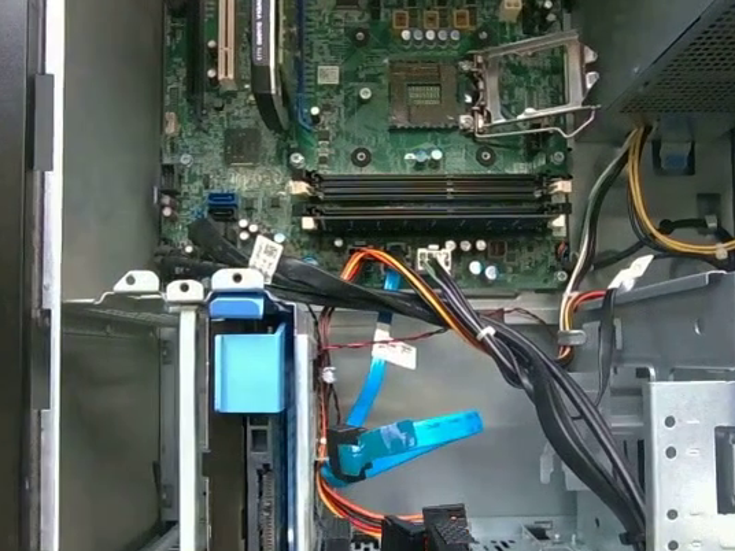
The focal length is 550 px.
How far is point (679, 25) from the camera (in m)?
0.225
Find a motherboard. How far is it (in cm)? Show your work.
Pixel: (321, 137)
Endpoints: (163, 146), (567, 146)
Apparent size = 567 − 163 = 404 px
Actual size ≈ 24.2 cm
Depth = focal length × actual size ÷ apparent size = 550 × 24.2 ÷ 404 = 32.9 cm
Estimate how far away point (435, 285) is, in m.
0.281
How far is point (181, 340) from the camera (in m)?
0.185
